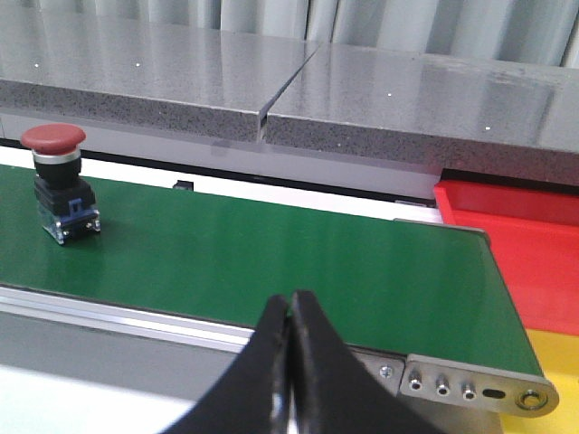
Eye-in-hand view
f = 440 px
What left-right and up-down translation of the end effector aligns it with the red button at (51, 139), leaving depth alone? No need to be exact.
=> The gripper is lined up with the red button at (51, 139) once it moves 15 centimetres left and 1 centimetre up.
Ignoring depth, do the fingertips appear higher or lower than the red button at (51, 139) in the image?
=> The fingertips are lower in the image.
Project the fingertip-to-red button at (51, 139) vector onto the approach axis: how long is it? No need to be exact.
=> In the pointing direction, the distance still to close between the jaws and the red button at (51, 139) is 17 centimetres.
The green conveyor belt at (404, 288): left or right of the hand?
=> Horizontally, the green conveyor belt at (404, 288) is offset from the gripper to the right.
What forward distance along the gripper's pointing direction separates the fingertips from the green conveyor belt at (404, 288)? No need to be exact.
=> The forward distance from the fingertips along the gripper's axis to the green conveyor belt at (404, 288) is 16 centimetres.
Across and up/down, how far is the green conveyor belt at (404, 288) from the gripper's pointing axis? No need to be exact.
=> The in-plane displacement from the gripper axis to the green conveyor belt at (404, 288) amounts to 7 centimetres right and 8 centimetres down.
